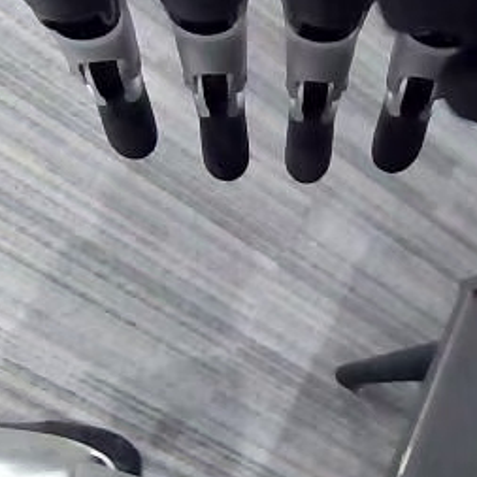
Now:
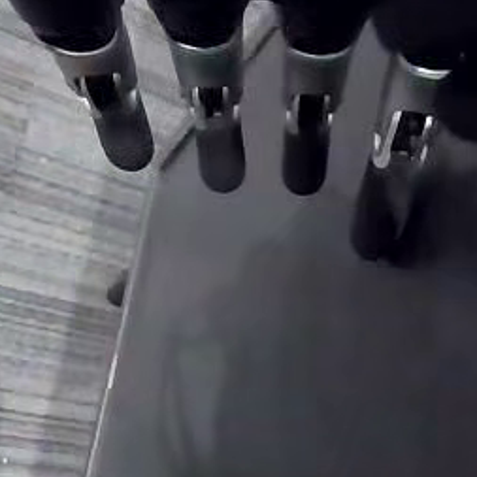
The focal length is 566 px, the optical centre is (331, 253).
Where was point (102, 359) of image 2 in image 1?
[316, 428]
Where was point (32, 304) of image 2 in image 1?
[276, 364]
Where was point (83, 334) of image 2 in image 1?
[307, 401]
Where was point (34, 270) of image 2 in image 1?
[284, 335]
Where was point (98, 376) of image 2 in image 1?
[309, 443]
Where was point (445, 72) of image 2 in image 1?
on the gripper
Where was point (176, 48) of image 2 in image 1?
on the gripper
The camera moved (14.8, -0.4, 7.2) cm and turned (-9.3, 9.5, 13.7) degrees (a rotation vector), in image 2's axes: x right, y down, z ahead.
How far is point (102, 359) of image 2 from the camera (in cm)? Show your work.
Same point in image 1: (316, 428)
Lens distortion: small
With the camera's turn undone = (316, 428) rotated by (9.3, -9.5, -13.7) degrees = (254, 343)
Shift in x = 254 − 102 = 152 px
Pixels from centre = 254 − 331 = -77 px
Depth = (focal length × move right − pixels from centre × move ahead) / shift = (566 × 14.8 − (-77) × 7.2) / 152 = (8376.8 − (-554.4)) / 152 = 8931.2 / 152 = 58.8 cm
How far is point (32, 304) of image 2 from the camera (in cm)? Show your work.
Same point in image 1: (276, 364)
Lens distortion: small
With the camera's turn undone = (276, 364) rotated by (9.3, -9.5, -13.7) degrees = (199, 294)
Shift in x = 199 − 32 = 167 px
Pixels from centre = 199 − 331 = -132 px
Depth = (focal length × move right − pixels from centre × move ahead) / shift = (566 × 14.8 − (-132) × 7.2) / 167 = (8376.8 − (-950.4)) / 167 = 9327.2 / 167 = 55.9 cm
